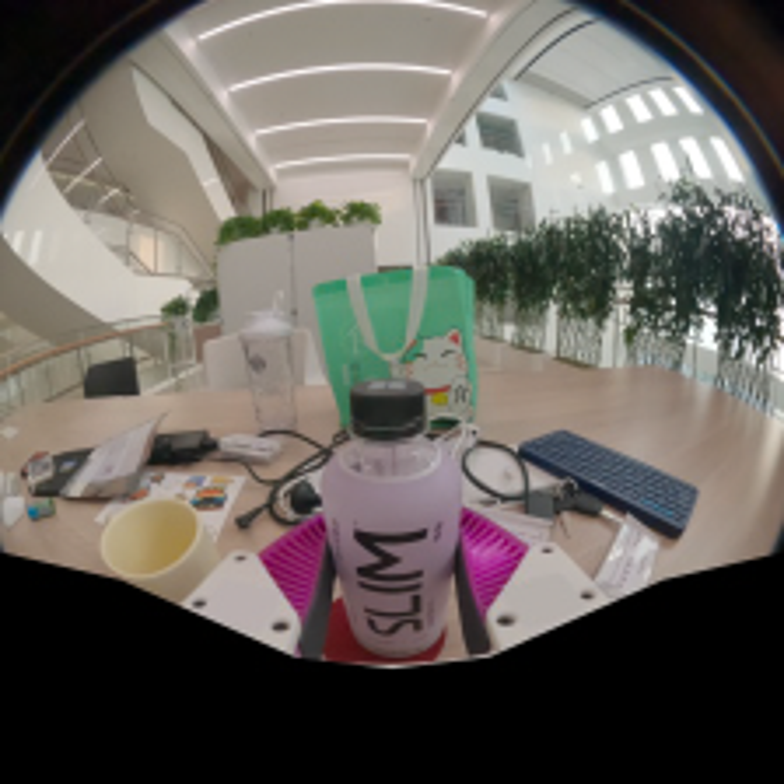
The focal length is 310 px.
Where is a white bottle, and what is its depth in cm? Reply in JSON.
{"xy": [390, 495], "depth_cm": 9.6}
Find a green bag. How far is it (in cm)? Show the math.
Location: (418, 323)
Edge pixels: (323, 349), (470, 341)
Span in the image = √((470 − 323)² + (349 − 341)²) = 147 px
Real span ≈ 24.1 cm
Distance = focal length × real span / span in the image = 310 × 24.1 / 147 = 50.8 cm
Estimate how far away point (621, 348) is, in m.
2.198
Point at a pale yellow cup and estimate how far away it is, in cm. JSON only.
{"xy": [162, 547], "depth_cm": 16.9}
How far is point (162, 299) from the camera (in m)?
3.814
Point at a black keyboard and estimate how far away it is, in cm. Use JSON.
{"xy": [607, 481], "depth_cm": 28.8}
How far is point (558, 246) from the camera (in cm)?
246.2
